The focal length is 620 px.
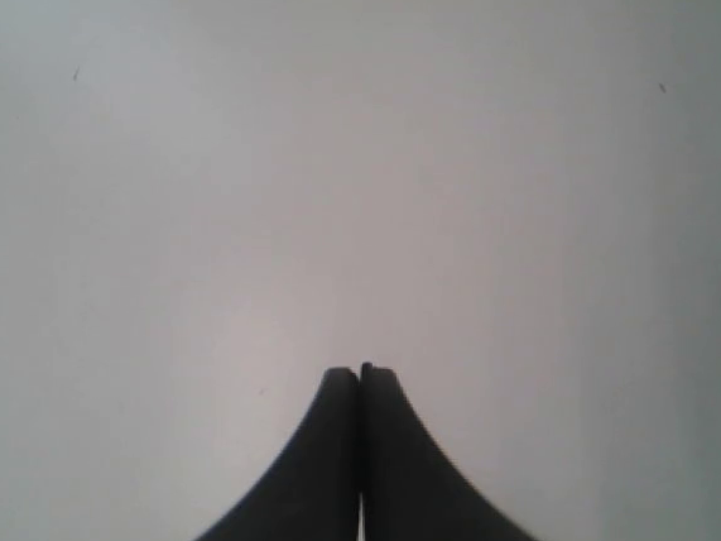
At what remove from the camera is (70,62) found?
437mm

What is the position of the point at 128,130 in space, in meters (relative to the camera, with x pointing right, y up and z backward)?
(-0.155, 0.093, -0.412)

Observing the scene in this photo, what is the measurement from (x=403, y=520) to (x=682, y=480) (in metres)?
0.288

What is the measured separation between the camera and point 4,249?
399 millimetres

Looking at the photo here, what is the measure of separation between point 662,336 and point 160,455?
10.78 inches

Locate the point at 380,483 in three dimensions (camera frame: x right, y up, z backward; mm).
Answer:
(3, -27, -81)

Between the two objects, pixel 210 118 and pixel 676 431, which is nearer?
pixel 676 431

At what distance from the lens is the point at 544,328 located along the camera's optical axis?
0.336 metres

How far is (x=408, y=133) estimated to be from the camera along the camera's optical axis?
15.05 inches

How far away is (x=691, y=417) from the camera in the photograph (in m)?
0.314

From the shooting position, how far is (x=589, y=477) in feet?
1.026

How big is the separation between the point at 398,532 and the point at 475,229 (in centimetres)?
30.1

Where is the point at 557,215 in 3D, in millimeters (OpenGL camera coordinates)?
(111, 31, -354)

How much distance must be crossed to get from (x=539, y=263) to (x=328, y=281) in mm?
119

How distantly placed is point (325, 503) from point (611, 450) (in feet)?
0.917

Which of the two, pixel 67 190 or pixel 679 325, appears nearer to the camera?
pixel 679 325

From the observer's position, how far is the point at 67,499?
1.133 ft

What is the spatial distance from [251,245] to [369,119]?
10.8 centimetres

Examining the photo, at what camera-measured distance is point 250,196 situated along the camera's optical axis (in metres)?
0.385

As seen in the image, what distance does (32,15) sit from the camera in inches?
17.91

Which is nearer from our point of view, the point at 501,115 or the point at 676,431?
the point at 676,431
